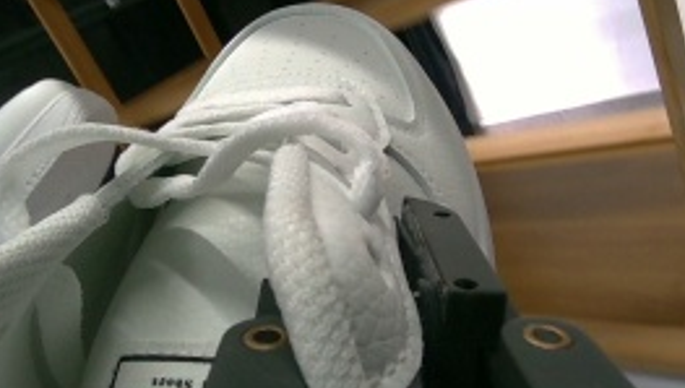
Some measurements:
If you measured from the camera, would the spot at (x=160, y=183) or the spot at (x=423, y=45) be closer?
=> the spot at (x=160, y=183)
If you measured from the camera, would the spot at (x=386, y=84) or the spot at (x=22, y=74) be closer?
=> the spot at (x=386, y=84)
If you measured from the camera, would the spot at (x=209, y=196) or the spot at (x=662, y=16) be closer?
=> the spot at (x=209, y=196)
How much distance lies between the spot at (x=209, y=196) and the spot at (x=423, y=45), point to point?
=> 179.1 cm
